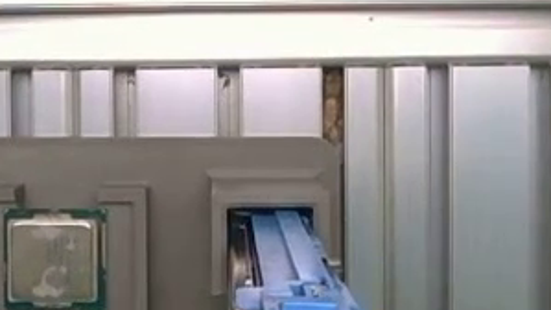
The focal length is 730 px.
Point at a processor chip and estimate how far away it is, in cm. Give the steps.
Pixel: (50, 246)
Endpoints: (6, 260), (102, 260)
Apparent size = 102 - 6 = 96 px
Physical size ≈ 3.4 cm
Depth = focal length * physical size / apparent size = 730 * 3.4 / 96 = 25.9 cm
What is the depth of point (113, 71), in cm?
27.7
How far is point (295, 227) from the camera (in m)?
0.198
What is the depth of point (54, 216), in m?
0.258
